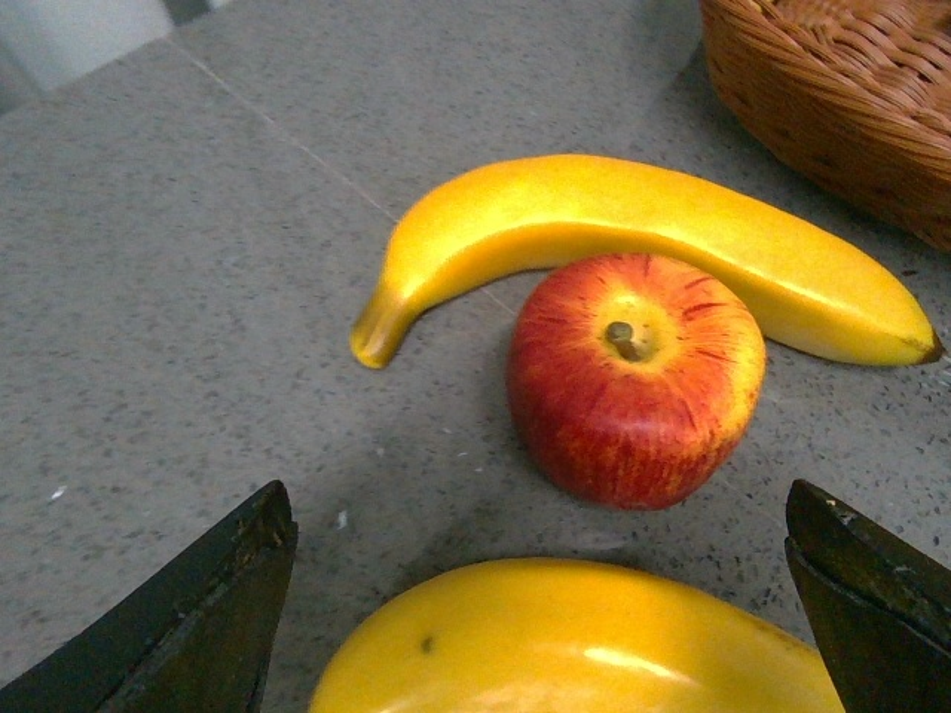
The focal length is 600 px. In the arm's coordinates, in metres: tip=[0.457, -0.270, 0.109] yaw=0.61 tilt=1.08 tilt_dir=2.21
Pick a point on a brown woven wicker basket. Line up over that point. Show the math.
Brown woven wicker basket: at (840, 82)
Spot straight below the gripper: (518, 567)
Offset right in the image ≈ 0.107 m
Offset up in the image ≈ 0.145 m
Image right, in the arm's axes = (cos(yaw), sin(yaw)) = (cos(0.61), sin(0.61)) = (0.820, 0.573)
Image up, in the arm's axes = (-sin(yaw), cos(yaw)) = (-0.573, 0.820)
Move = offset right * image right + offset up * image up = 0.107 * (0.820, 0.573) + 0.145 * (-0.573, 0.820) = (0.005, 0.180) m
Target = tip + move = (0.457, -0.270) + (0.005, 0.180) = (0.462, -0.090) m
Distance to move = sqrt(0.005^2 + 0.180^2) = 0.180 m
Already lined up (within 0.02 m)? 0.180 >= 0.02, so no
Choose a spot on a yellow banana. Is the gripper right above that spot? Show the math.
Yellow banana: at (540, 635)
Spot straight below the gripper: (518, 567)
Offset right in the image ≈ 0.004 m
Offset up in the image ≈ -0.016 m
Image right, in the arm's axes = (cos(yaw), sin(yaw)) = (cos(0.61), sin(0.61)) = (0.820, 0.573)
Image up, in the arm's axes = (-sin(yaw), cos(yaw)) = (-0.573, 0.820)
Move = offset right * image right + offset up * image up = 0.004 * (0.820, 0.573) + (-0.016) * (-0.573, 0.820) = (0.012, -0.011) m
Target = tip + move = (0.457, -0.270) + (0.012, -0.011) = (0.469, -0.281) m
Distance to move = sqrt(0.012^2 + (-0.011)^2) = 0.016 m
Lined up (within 0.02 m)? 0.016 < 0.02, so yes
